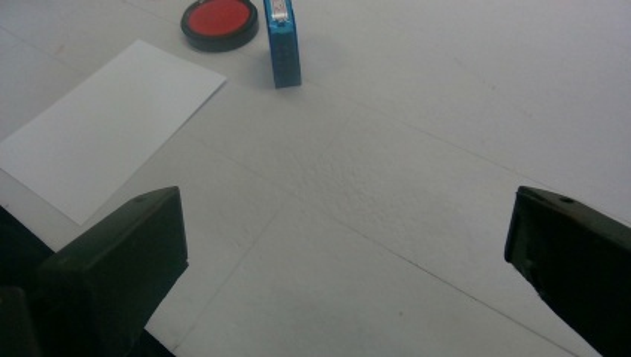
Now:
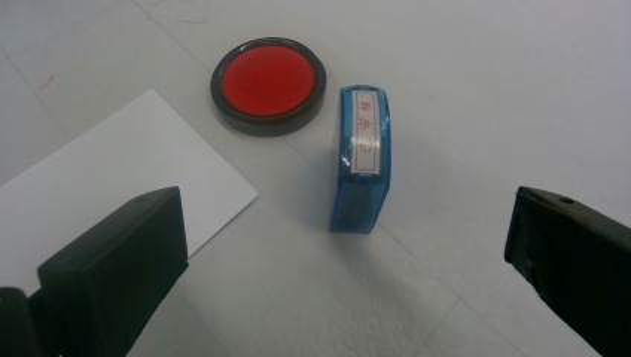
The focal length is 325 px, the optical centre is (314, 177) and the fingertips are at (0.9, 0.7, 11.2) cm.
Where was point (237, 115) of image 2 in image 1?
[201, 38]
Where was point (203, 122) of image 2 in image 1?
[179, 51]
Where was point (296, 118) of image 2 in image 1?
[242, 32]
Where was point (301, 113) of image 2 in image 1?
[245, 29]
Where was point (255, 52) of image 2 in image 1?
[208, 2]
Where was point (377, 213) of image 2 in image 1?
[298, 57]
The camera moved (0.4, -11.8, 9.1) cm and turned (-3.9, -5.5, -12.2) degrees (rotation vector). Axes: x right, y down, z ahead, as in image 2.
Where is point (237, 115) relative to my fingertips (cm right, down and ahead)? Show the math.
Match in image 1: (201, 38)
Lens distortion: small
Corrected for the turn = (201, 38) rotated by (3.9, 5.5, 12.2) degrees = (266, -3)
Parallax in y = -3 - 115 = -118 px
Pixels from centre = -3 - 177 = -180 px
Depth = (focal length * move down - pixels from centre * move ahead) / parallax = (325 * (-11.8) - (-180) * 9.1) / (-118) = (-3835 - (-1638)) / (-118) = -2197 / (-118) = 18.6 cm
Right of the camera = (x - centre x) * depth / focal length = (237 - 314) * 18.6 / 325 = -4.4 cm
Down from the camera = (y - centre y) * depth / focal length = (115 - 177) * 18.6 / 325 = -3.5 cm
From the fingertips = (right, down, depth) - fingertips = (-4.4, -3.5, 18.6) - (0.9, 0.7, 11.2) = (-5.3, -4.2, 7.4) cm
Between the fingers? no
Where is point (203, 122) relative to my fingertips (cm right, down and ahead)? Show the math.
Match in image 1: (179, 51)
Lens distortion: small
Corrected for the turn = (179, 51) rotated by (3.9, 5.5, 12.2) degrees = (242, 7)
Parallax in y = 7 - 122 = -115 px
Pixels from centre = 7 - 177 = -170 px
Depth = (focal length * move down - pixels from centre * move ahead) / parallax = (325 * (-11.8) - (-170) * 9.1) / (-115) = (-3835 - (-1547)) / (-115) = -2288 / (-115) = 19.9 cm
Right of the camera = (x - centre x) * depth / focal length = (203 - 314) * 19.9 / 325 = -6.8 cm
Down from the camera = (y - centre y) * depth / focal length = (122 - 177) * 19.9 / 325 = -3.4 cm
From the fingertips = (right, down, depth) - fingertips = (-6.8, -3.4, 19.9) - (0.9, 0.7, 11.2) = (-7.7, -4.1, 8.7) cm
Between the fingers? no
